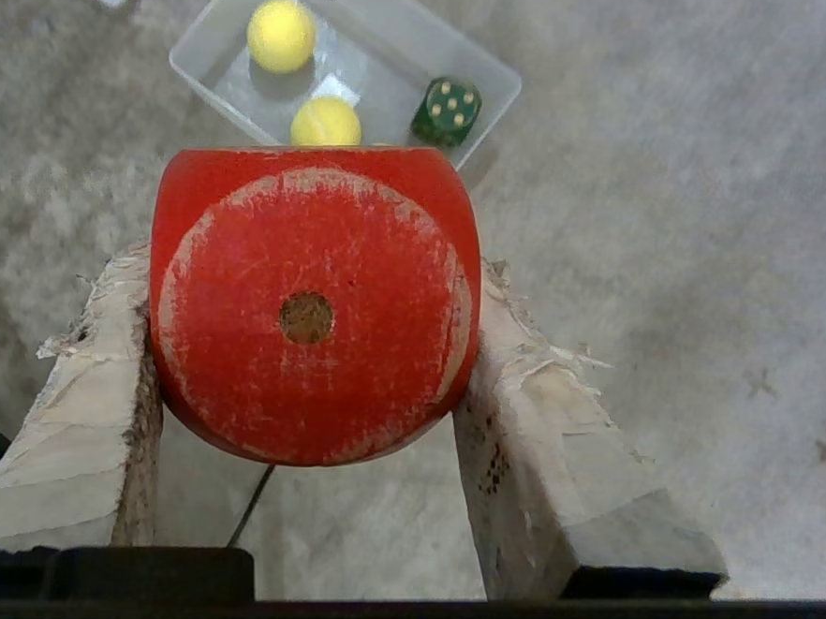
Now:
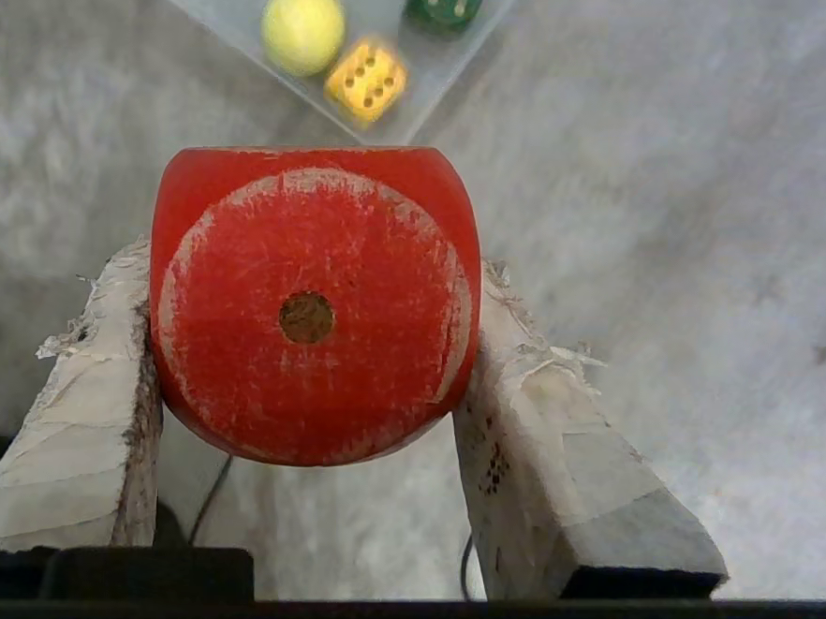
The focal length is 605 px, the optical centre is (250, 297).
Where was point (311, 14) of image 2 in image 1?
[332, 118]
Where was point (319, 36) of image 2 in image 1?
[339, 135]
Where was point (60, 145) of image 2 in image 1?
[109, 222]
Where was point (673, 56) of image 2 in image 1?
[649, 170]
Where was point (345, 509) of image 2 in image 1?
[353, 587]
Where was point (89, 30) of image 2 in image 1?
[144, 129]
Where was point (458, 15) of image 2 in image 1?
[457, 124]
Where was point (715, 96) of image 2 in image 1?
[690, 205]
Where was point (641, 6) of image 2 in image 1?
[617, 128]
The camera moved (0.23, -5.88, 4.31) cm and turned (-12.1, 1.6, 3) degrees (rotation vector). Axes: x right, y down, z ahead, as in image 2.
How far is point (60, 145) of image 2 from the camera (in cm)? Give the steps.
In image 1: (109, 222)
Lens distortion: small
Without the rotation = (109, 222) rotated by (12.1, -1.6, -3) degrees = (76, 94)
Shift in y = 94 - 145 = -51 px
Pixels from centre = 94 - 297 = -203 px
Depth = (focal length · move down - pixels from centre · move ahead) / shift = (605 · (-5.88) - (-203) · 4.31) / (-51) = (-3557.4 - (-874.93)) / (-51) = -2682.47 / (-51) = 52.6 cm
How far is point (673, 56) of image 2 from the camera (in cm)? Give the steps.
In image 1: (649, 170)
Lens distortion: small
Without the rotation = (649, 170) rotated by (12.1, -1.6, -3) degrees = (642, 10)
Shift in y = 10 - 56 = -46 px
Pixels from centre = 10 - 297 = -287 px
Depth = (focal length · move down - pixels from centre · move ahead) / shift = (605 · (-5.88) - (-287) · 4.31) / (-46) = (-3557.4 - (-1236.97)) / (-46) = -2320.43 / (-46) = 50.4 cm
